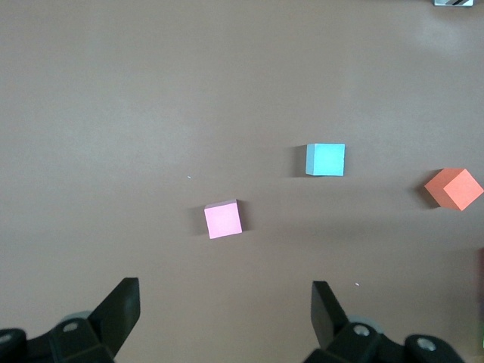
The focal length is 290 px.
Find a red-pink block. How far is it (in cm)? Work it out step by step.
Pixel: (222, 217)
Endpoints: (219, 203), (226, 235)
Size in the image = √((226 - 219)² + (235 - 203)²) = 33 px
Actual size ≈ 6.4 cm
Depth = focal length × actual size / size in the image = 290 × 6.4 / 33 = 56.2 cm
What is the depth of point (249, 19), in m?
0.591
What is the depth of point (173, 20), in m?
0.585
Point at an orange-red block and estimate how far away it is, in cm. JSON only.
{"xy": [454, 188], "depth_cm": 57.5}
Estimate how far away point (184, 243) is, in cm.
62.5
